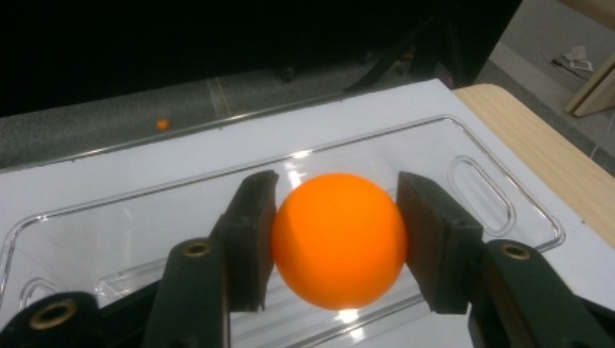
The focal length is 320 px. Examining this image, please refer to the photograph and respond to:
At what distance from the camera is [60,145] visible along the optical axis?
3.597ft

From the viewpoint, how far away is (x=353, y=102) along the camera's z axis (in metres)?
0.33

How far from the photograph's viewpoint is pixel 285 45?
48.88 inches

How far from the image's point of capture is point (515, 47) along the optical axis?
5.610 feet

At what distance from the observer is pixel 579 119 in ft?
4.45

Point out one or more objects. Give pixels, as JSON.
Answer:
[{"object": "clear tray", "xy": [470, 154]}]

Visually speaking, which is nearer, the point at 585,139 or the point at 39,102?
the point at 39,102

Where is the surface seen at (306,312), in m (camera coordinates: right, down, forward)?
(0.000, 0.087, 0.197)

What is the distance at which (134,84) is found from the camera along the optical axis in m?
1.16

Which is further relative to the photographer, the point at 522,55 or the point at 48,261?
the point at 522,55

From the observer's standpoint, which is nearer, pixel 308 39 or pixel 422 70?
pixel 308 39

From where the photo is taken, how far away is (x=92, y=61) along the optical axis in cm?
103.4

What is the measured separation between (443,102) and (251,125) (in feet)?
0.67

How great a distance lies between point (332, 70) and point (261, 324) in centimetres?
137.0

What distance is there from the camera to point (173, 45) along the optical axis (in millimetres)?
1085

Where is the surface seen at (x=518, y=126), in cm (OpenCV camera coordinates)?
(23.4, -5.2, 34.6)

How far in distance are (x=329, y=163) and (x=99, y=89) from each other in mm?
1181

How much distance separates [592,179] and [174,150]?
39.7 centimetres
